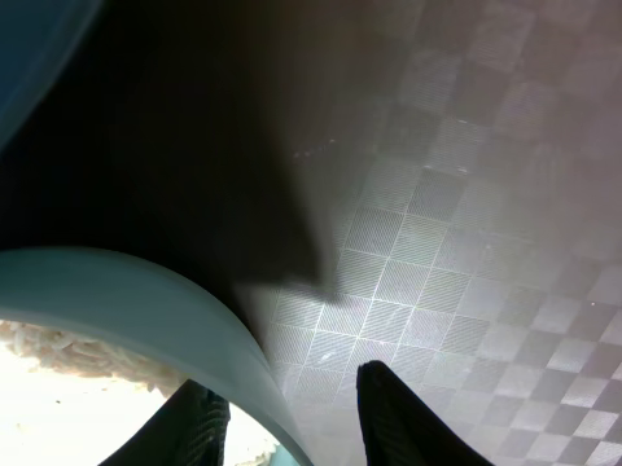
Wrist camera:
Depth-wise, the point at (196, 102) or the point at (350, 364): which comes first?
The point at (196, 102).

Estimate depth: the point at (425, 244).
0.110 m.

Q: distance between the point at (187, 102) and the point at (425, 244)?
0.067 m.

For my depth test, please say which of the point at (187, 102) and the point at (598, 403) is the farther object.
The point at (598, 403).

